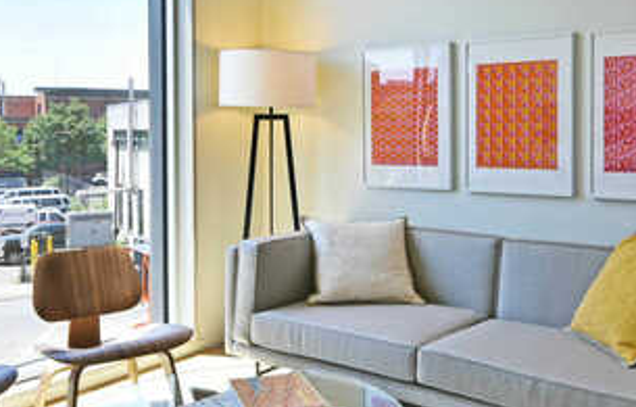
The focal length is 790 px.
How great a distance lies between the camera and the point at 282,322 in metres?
3.48

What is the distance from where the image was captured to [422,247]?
3807 mm

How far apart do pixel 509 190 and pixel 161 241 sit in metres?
1.87

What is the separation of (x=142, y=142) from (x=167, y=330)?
3.98 feet

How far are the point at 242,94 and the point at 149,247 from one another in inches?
38.3

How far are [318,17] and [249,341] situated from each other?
1898 millimetres

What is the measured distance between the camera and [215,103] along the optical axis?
174 inches

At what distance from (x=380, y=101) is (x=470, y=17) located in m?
0.64

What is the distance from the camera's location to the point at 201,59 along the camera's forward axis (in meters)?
4.32

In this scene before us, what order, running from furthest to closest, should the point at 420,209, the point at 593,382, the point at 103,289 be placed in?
the point at 420,209 → the point at 103,289 → the point at 593,382

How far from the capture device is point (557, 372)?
269cm

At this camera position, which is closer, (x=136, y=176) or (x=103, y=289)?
(x=103, y=289)

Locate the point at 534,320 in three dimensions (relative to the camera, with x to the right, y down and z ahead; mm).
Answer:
(930, 501, 3371)

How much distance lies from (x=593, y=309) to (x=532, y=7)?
58.0 inches

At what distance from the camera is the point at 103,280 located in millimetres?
3477

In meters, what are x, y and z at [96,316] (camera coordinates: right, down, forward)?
(-0.94, 0.48, 3.39)

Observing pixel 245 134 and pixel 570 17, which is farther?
pixel 245 134

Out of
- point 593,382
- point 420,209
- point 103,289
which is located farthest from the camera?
point 420,209

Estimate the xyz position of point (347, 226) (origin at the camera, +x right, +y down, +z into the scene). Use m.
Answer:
(0.14, 0.11, 3.87)

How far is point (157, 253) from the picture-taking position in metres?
4.31

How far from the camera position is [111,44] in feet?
13.2

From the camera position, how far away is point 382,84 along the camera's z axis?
420 centimetres

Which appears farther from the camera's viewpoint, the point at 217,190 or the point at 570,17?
the point at 217,190
